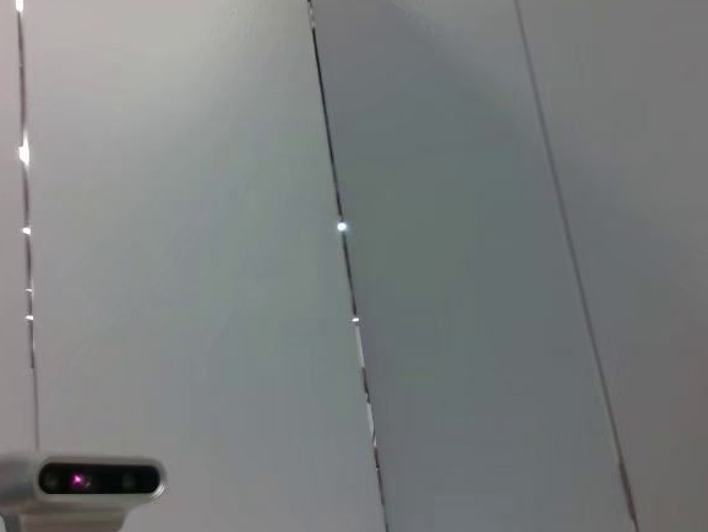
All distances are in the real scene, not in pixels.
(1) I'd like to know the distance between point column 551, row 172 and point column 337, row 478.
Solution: roughly 482 mm
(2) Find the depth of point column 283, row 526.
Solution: roughly 900 mm
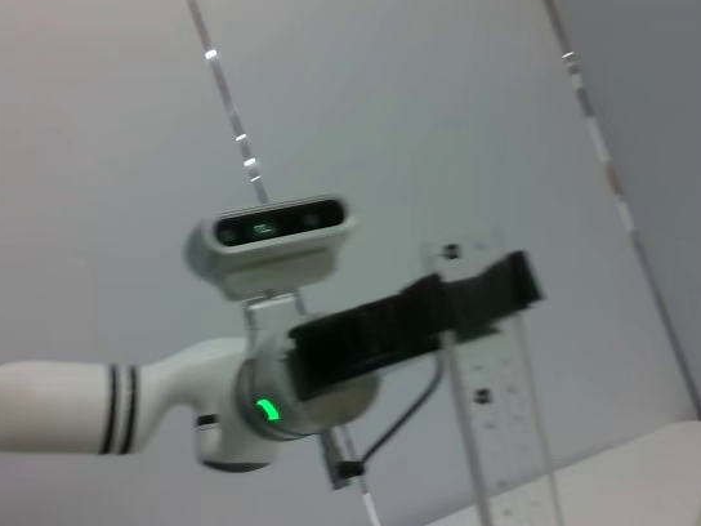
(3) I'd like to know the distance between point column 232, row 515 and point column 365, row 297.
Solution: roughly 275 mm
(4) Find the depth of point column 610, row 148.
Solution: roughly 919 mm
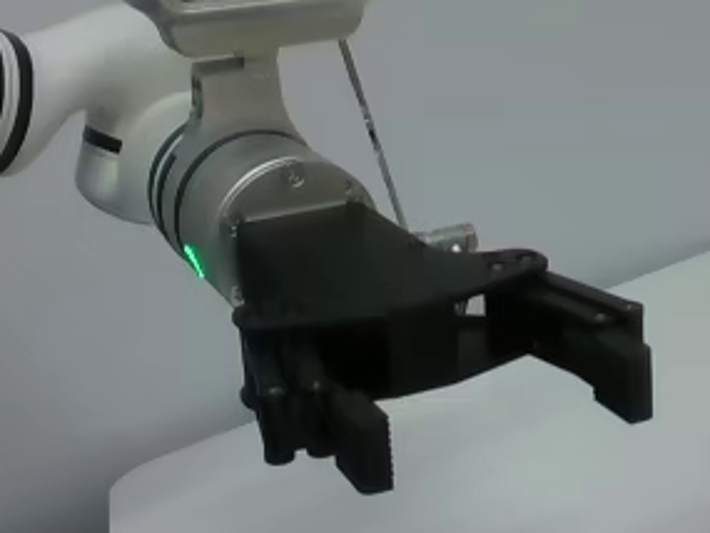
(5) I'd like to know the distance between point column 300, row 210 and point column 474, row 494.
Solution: roughly 264 mm
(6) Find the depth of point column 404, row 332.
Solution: roughly 424 mm
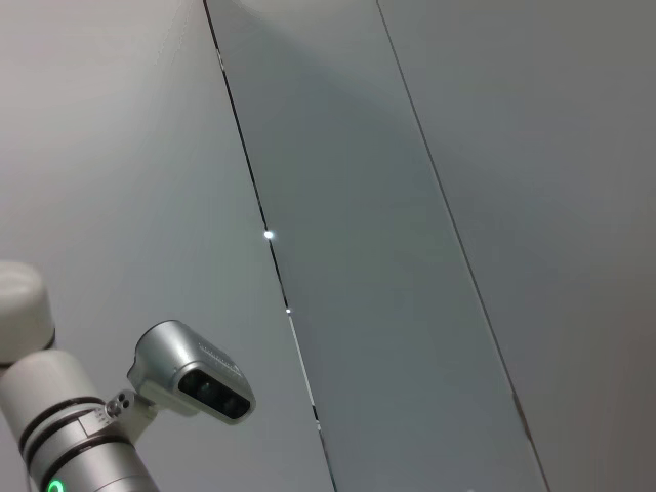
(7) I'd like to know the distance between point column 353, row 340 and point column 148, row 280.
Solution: roughly 318 mm
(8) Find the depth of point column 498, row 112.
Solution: roughly 641 mm
